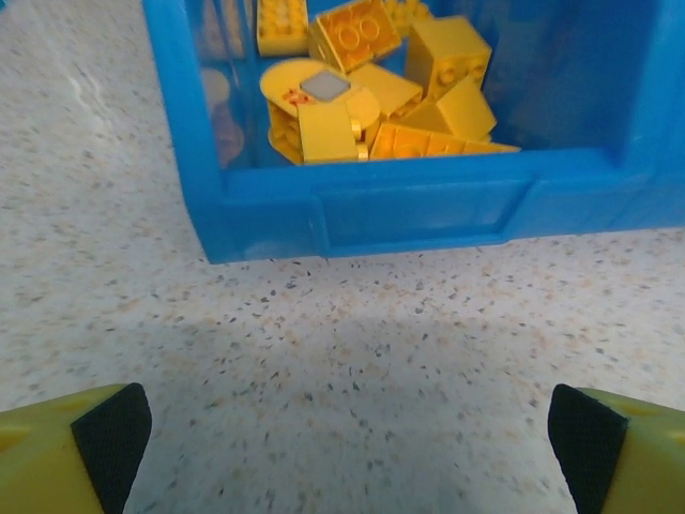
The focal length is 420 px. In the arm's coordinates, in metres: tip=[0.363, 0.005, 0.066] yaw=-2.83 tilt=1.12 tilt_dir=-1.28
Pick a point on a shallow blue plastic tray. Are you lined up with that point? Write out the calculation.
Shallow blue plastic tray: at (583, 90)
Where the gripper would land, going straight down: (343, 459)
Offset right in the image ≈ 0.083 m
Offset up in the image ≈ 0.108 m
Image right, in the arm's axes = (cos(yaw), sin(yaw)) = (cos(-2.83), sin(-2.83)) = (-0.952, -0.307)
Image up, in the arm's axes = (-sin(yaw), cos(yaw)) = (0.307, -0.952)
Move = offset right · image right + offset up · image up = 0.083 · (-0.952, -0.307) + 0.108 · (0.307, -0.952) = (-0.046, -0.128) m
Goal = tip + move = (0.363, 0.005) + (-0.046, -0.128) = (0.317, -0.123) m
Distance to move = √((-0.046)² + (-0.128)²) = 0.136 m
Lined up (within 0.02 m)? 0.136 ≥ 0.02, so no
